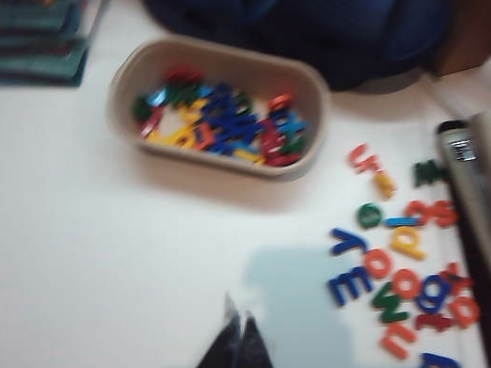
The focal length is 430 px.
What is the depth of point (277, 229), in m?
0.38
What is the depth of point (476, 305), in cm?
36.4
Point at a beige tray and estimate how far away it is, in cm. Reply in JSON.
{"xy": [261, 75], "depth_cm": 41.3}
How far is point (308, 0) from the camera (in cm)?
36.7
